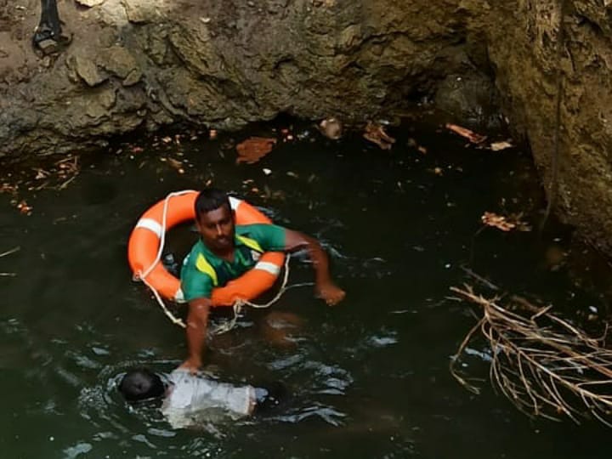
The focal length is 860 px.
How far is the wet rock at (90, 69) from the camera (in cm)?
618.8
